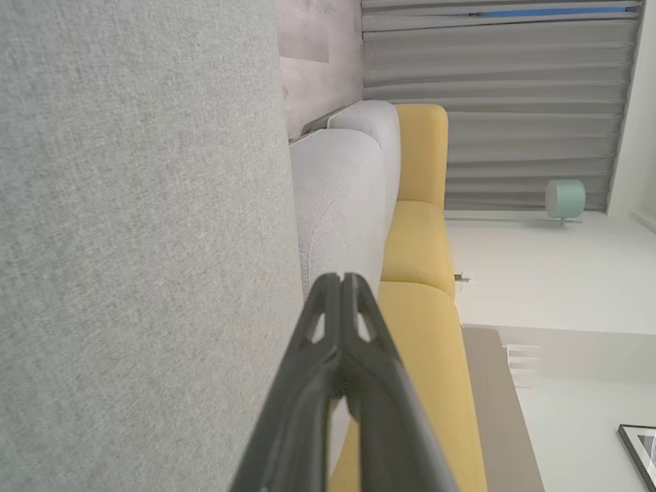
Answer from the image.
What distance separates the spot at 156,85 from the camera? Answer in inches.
7.5 in
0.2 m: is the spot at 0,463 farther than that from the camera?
no
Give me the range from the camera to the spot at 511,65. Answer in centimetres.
323.6 cm
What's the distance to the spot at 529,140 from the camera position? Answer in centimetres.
340.0 cm
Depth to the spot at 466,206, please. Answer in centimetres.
367.9 cm
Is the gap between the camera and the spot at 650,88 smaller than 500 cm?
yes
